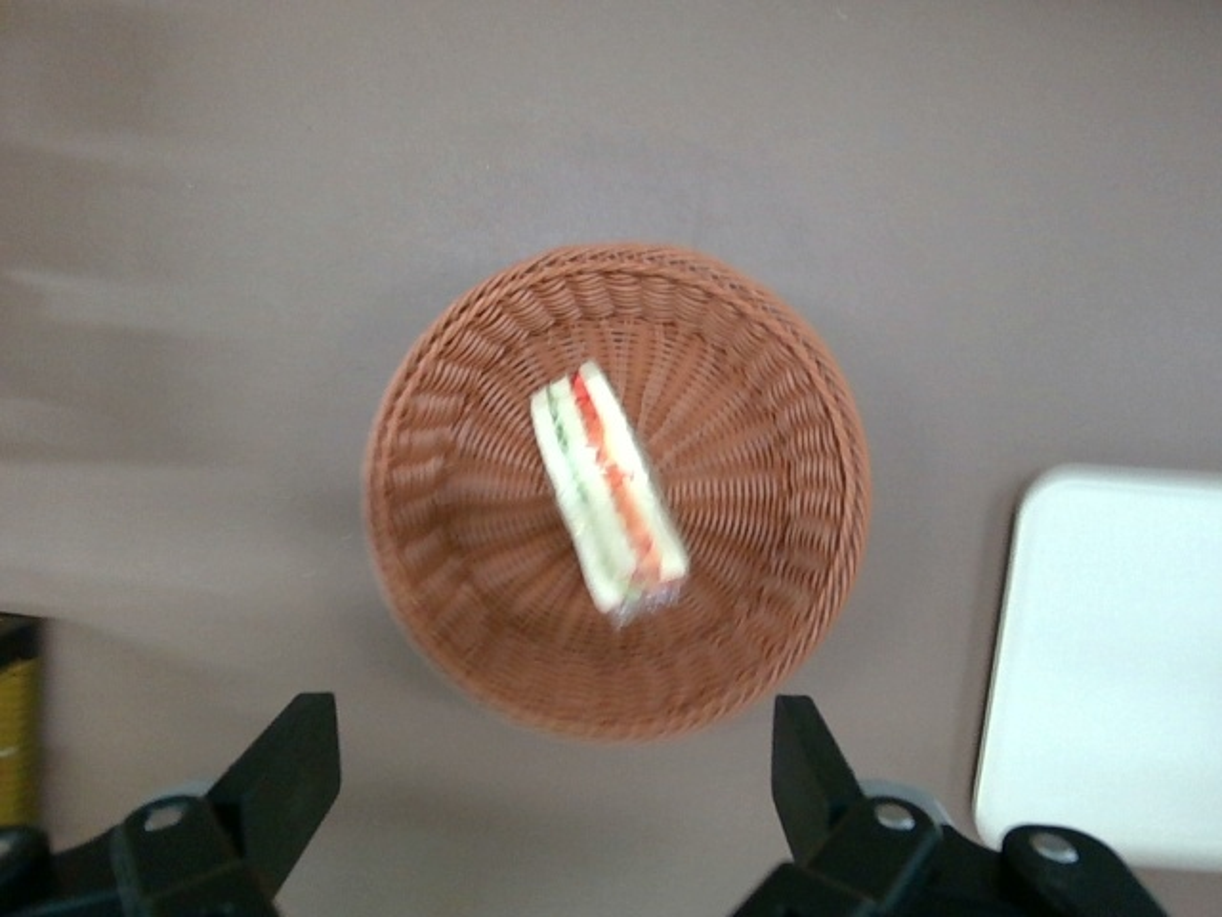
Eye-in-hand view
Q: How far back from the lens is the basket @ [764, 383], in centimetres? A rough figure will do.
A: Estimated at 46 cm.
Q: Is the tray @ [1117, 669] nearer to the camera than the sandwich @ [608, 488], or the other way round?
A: The sandwich is nearer the lens.
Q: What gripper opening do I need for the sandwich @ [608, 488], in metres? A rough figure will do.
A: 0.05 m
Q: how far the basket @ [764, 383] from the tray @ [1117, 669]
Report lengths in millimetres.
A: Roughly 319 mm in a straight line.
